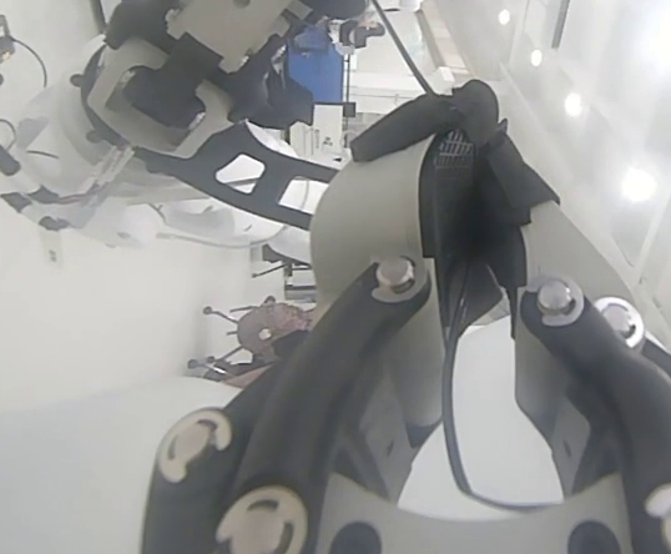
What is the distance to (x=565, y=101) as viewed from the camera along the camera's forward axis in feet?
18.618

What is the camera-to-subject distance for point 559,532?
66 mm

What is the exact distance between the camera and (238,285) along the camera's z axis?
15.850ft

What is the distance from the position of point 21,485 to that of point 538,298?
506 mm

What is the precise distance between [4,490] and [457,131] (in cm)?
49.8

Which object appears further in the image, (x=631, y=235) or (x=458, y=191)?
(x=631, y=235)

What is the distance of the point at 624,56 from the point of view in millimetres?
4728

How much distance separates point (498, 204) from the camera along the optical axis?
0.110 m

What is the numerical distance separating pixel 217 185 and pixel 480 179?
0.168m

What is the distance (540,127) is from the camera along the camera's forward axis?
6149mm

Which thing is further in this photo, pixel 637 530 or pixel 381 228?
pixel 381 228

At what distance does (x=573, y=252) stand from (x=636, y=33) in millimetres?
5740

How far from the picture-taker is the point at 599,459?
0.251 ft

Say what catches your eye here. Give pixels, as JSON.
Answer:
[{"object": "strap", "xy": [450, 397]}]

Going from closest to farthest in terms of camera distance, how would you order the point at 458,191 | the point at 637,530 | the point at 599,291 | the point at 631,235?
the point at 637,530 < the point at 599,291 < the point at 458,191 < the point at 631,235

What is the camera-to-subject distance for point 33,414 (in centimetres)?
56.7

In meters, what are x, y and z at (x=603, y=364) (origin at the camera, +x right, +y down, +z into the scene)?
(0.039, 0.013, 0.078)

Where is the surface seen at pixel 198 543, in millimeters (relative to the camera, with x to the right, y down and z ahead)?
(-13, 28, 77)
